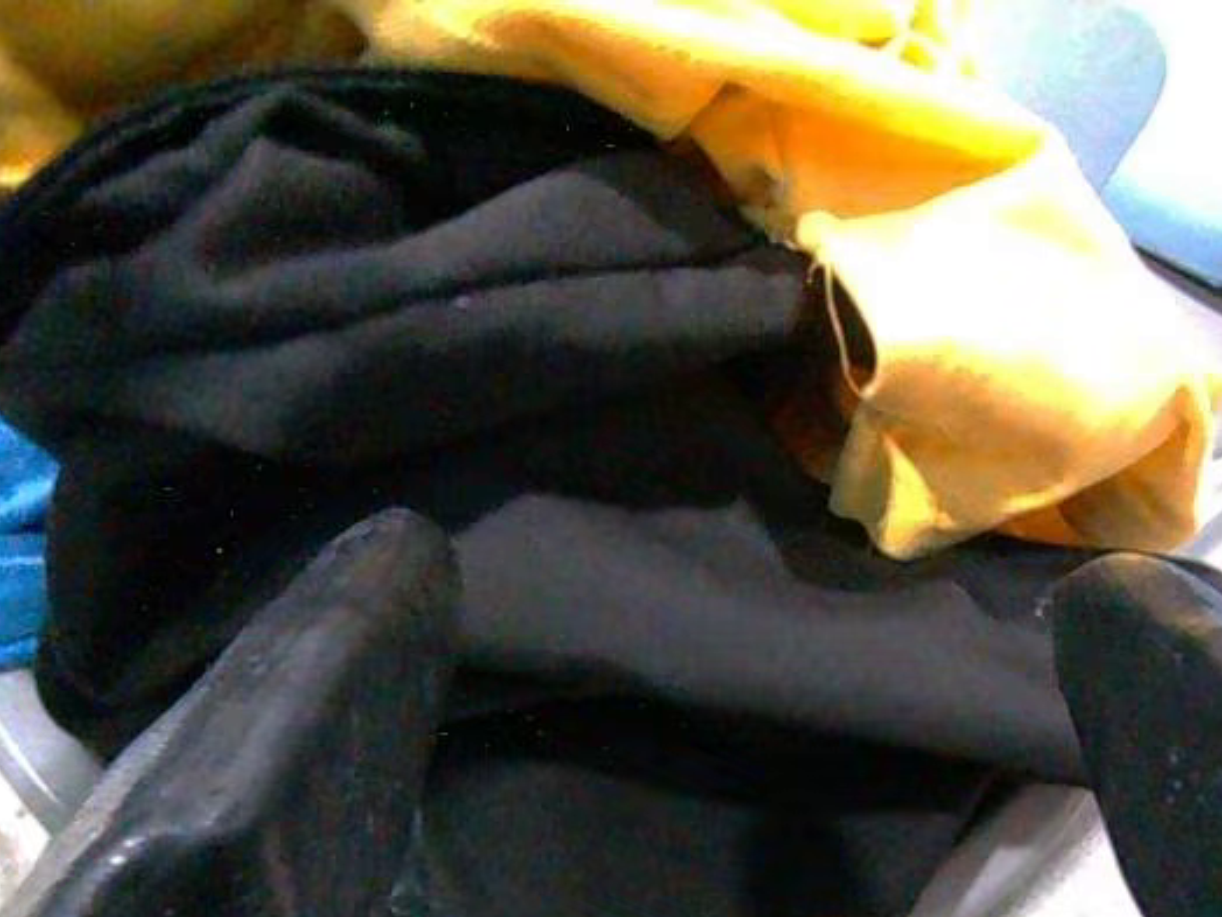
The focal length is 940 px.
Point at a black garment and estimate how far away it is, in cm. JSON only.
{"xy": [288, 309], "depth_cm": 13.2}
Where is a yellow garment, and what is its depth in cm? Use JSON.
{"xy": [1034, 397], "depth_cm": 16.9}
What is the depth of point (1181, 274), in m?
0.672
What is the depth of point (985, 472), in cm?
18.5
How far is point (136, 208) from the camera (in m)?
0.131
